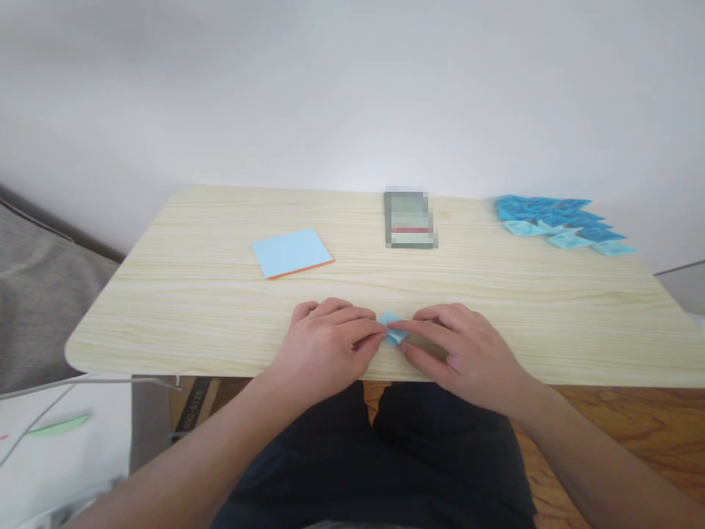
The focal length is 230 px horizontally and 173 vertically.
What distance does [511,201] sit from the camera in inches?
17.30

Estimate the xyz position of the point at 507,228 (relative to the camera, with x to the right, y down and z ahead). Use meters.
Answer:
(0.262, -0.081, 0.409)

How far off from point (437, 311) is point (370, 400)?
0.34m

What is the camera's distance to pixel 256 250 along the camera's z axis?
0.34 metres

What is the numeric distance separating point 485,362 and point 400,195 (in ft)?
1.11

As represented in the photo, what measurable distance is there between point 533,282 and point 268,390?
397 millimetres

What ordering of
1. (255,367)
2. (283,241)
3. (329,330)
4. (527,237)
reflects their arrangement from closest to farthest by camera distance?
(329,330) → (255,367) → (283,241) → (527,237)

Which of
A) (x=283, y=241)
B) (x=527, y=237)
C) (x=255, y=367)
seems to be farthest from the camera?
(x=527, y=237)

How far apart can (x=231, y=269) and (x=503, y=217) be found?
1.520 feet

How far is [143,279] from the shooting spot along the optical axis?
0.30 metres

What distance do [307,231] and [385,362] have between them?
0.868 feet

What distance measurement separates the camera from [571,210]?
1.443 ft

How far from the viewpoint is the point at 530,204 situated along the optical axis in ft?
1.44

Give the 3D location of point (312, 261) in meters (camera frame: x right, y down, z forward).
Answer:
(-0.059, -0.006, 0.336)

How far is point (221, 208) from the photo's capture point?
392 mm

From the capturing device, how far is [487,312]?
1.025 feet

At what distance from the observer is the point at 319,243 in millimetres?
358

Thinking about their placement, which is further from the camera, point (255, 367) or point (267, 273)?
point (267, 273)

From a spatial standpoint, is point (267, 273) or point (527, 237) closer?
point (267, 273)

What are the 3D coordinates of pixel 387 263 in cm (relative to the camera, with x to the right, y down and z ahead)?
(5.0, -0.1, 34.6)

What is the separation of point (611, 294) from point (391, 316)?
0.34 metres

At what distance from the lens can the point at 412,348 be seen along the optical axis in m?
0.26
